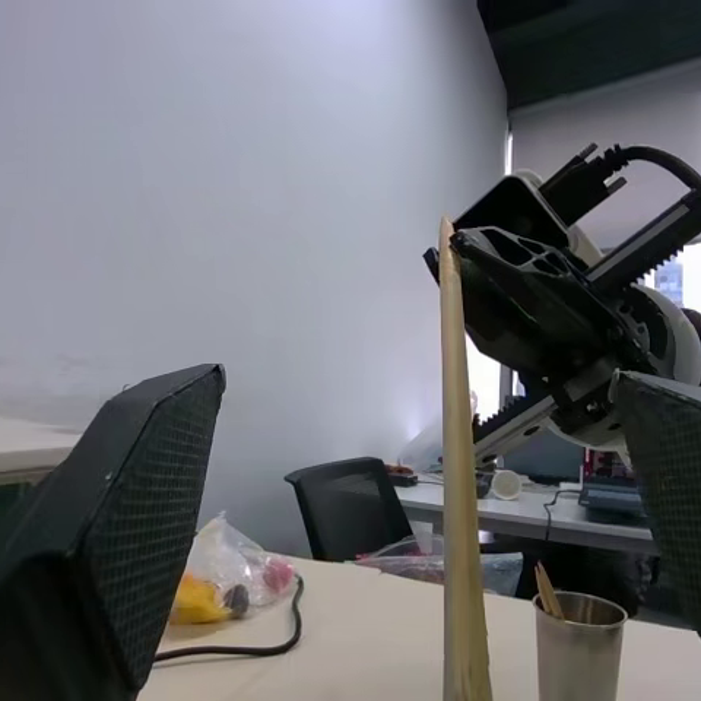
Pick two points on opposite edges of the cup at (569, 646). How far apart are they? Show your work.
Actual size ~ 5.4 cm
Edges: (538, 646), (621, 646)
Size in the image = 621 - 538 = 83 px
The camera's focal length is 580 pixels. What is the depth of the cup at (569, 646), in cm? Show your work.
Distance = focal length * actual size / size in the image = 580 * 5.4 / 83 = 37.7 cm
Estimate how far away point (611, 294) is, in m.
0.196
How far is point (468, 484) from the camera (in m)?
0.098
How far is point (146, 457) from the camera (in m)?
0.068
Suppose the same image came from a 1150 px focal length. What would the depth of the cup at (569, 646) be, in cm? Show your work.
Distance = focal length * actual size / size in the image = 1150 * 5.4 / 83 = 74.8 cm
